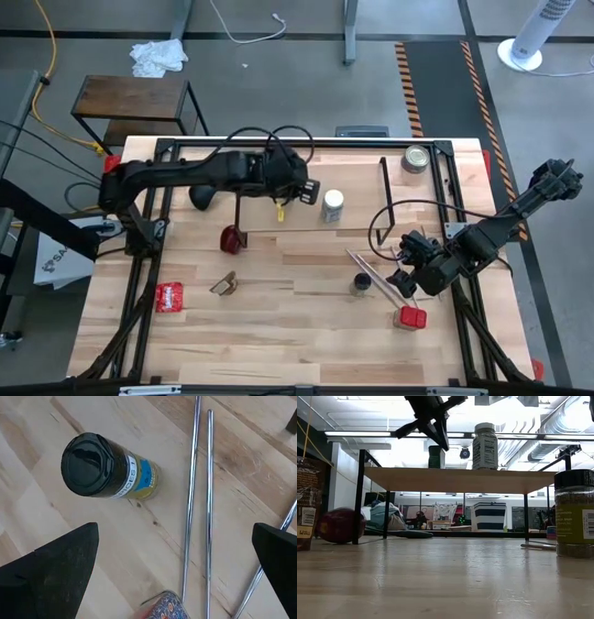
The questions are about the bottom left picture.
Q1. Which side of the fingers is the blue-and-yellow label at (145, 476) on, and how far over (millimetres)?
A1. left by 20 millimetres

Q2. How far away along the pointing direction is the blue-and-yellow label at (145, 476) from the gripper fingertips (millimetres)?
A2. around 99 millimetres

